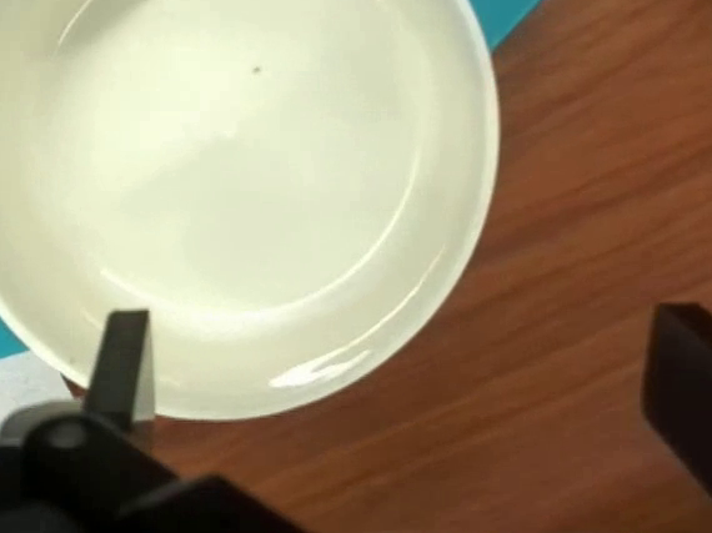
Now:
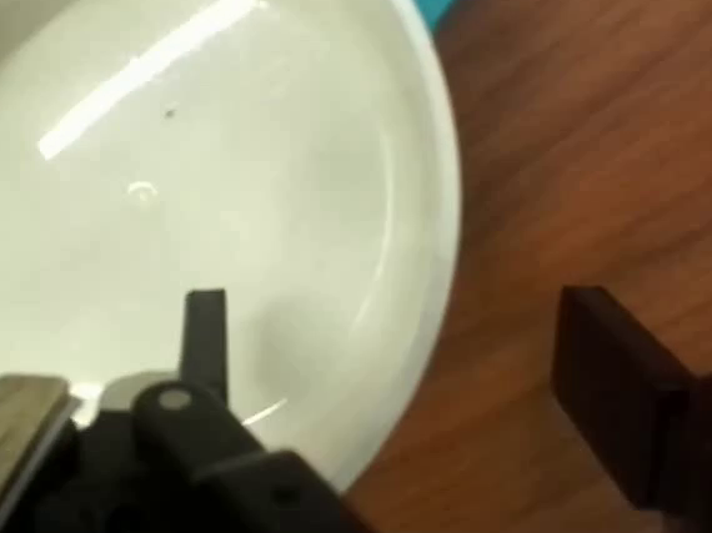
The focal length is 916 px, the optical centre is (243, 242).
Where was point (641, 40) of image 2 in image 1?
[605, 55]
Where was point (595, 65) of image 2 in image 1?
[571, 69]
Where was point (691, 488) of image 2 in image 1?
on the gripper
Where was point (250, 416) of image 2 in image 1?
[296, 299]
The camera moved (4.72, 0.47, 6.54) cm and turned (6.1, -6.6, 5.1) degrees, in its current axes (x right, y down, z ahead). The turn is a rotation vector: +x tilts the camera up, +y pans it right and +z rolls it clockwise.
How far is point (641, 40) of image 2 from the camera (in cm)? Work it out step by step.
Match in image 1: (605, 55)
Lens distortion: small
Without the rotation = (605, 55) rotated by (-6.1, 6.6, -5.1) degrees = (710, 111)
Shift in y = 111 − 40 = 71 px
Pixels from centre = 111 − 242 = -131 px
Depth = (focal length × move down − pixels from centre × move ahead) ÷ shift = (916 × 0.47 − (-131) × 6.54) ÷ 71 = (430.52 − (-856.74)) ÷ 71 = 1287.26 ÷ 71 = 18.1 cm
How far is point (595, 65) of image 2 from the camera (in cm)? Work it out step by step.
Match in image 1: (571, 69)
Lens distortion: small
Without the rotation = (571, 69) rotated by (-6.1, 6.6, -5.1) degrees = (676, 128)
Shift in x = 676 − 595 = 81 px
Pixels from centre = 676 − 243 = 433 px
Depth = (focal length × move right − pixels from centre × move ahead) ÷ shift = (916 × 4.72 − 433 × 6.54) ÷ 81 = (4323.52 − 2831.82) ÷ 81 = 1491.7 ÷ 81 = 18.4 cm
